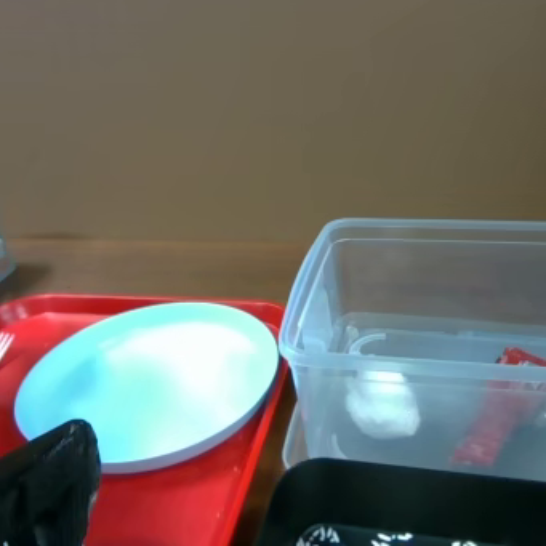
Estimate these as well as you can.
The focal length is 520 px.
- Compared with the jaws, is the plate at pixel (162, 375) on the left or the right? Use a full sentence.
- Aligning the TCP with the plate requires a shift to the left.
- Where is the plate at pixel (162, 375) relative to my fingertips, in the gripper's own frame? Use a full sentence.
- Move the gripper 14.5 cm to the left, 17.9 cm down and 25.3 cm forward.
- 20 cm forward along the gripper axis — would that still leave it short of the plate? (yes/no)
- yes
